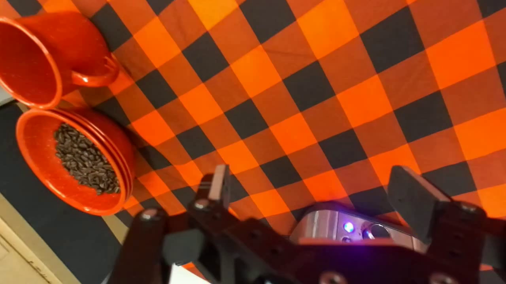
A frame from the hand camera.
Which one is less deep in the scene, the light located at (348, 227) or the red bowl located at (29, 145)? The light is nearer the lens.
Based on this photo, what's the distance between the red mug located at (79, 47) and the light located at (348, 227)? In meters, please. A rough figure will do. roughly 0.34 meters
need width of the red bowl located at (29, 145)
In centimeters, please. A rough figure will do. Somewhere near 16 centimeters.
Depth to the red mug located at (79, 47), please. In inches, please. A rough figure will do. Approximately 12 inches.
